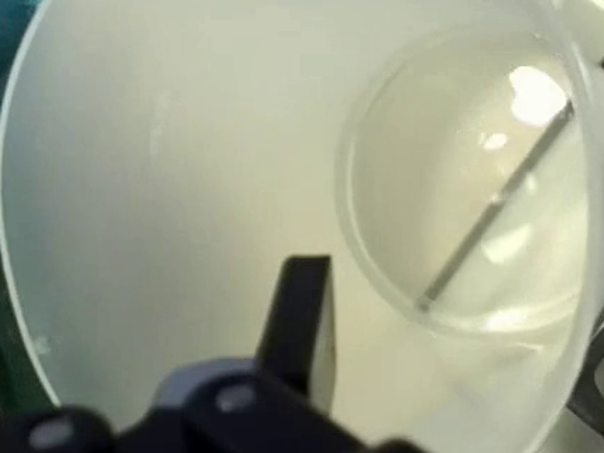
the point at (549, 116) compared to the point at (216, 391), nearer:
the point at (216, 391)
the point at (470, 103) distance from lens:
383 mm
camera range to the point at (435, 177):
391 mm
